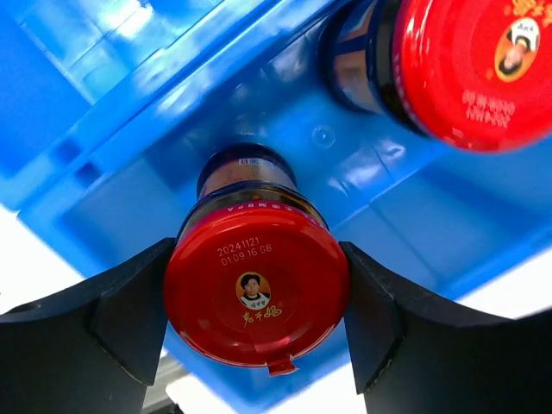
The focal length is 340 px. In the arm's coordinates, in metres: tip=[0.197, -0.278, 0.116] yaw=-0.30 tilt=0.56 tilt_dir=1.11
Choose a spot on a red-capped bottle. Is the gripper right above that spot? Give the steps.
Red-capped bottle: at (254, 279)
Where the gripper would land: (257, 248)
Error right in the image: about -0.003 m
Error up in the image: about 0.010 m (as if seen from straight overhead; perspective puts the point's pixel below the landing spot)
Image right, in the arm's axes = (cos(yaw), sin(yaw)) = (cos(-0.30), sin(-0.30)) = (0.955, -0.296)
Image up, in the arm's axes = (-sin(yaw), cos(yaw)) = (0.296, 0.955)
Move = error right * image right + error up * image up = -0.003 * (0.955, -0.296) + 0.010 * (0.296, 0.955) = (0.000, 0.010) m
Goal = tip + move = (0.197, -0.278) + (0.000, 0.010) = (0.197, -0.268) m
Distance to move = sqrt(0.000^2 + 0.010^2) = 0.010 m
Lined up (within 0.02 m)? 0.010 < 0.02, so yes
